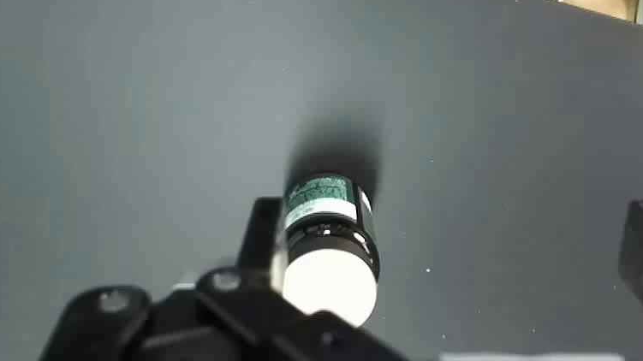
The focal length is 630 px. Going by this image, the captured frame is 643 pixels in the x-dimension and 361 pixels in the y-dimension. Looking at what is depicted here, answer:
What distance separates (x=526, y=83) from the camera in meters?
0.42

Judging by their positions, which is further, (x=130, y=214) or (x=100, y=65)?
(x=130, y=214)

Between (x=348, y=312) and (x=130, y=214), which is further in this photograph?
(x=130, y=214)

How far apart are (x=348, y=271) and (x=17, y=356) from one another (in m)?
0.31

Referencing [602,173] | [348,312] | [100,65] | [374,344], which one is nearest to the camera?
[374,344]

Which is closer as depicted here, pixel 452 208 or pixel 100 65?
pixel 100 65

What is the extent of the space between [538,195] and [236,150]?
0.22m

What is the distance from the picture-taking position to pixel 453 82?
42.4 cm

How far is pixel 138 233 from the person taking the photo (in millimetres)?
463

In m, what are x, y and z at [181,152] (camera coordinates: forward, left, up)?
(0.441, 0.097, 0.020)

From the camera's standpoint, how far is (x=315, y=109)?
16.96 inches

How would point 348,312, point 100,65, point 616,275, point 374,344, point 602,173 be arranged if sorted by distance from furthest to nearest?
point 616,275
point 602,173
point 100,65
point 348,312
point 374,344

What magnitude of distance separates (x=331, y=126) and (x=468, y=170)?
0.10m

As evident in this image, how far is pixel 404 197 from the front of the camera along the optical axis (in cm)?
45.4

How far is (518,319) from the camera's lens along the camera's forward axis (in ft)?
1.61

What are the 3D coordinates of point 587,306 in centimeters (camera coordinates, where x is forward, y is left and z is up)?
(48.7, -20.7, -9.8)

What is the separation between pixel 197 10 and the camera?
1.335 feet

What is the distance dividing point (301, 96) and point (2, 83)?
20.0 centimetres

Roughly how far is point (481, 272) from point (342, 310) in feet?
0.55

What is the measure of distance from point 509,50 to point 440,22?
0.167ft

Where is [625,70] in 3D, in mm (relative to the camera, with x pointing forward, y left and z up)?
(422, -208, 76)

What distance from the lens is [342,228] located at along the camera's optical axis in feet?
1.18

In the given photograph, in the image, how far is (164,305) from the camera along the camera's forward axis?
0.12 m
